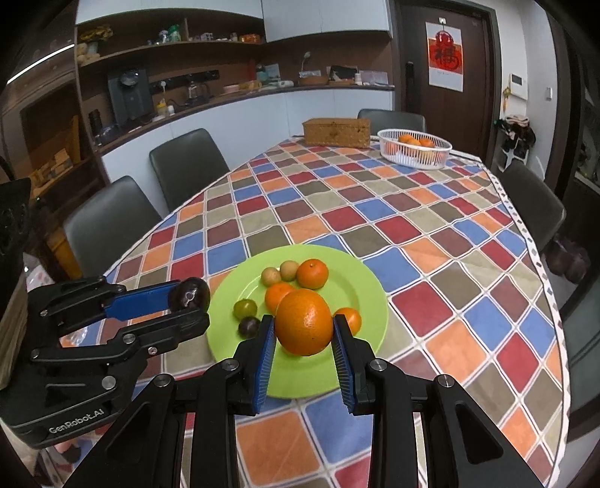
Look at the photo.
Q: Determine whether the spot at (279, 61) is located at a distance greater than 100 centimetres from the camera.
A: yep
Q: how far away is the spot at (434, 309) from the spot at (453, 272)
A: 9 centimetres
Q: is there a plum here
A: yep
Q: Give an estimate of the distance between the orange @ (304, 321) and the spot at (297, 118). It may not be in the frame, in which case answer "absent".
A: 209 centimetres
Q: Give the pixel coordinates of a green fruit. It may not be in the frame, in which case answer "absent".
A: (245, 307)
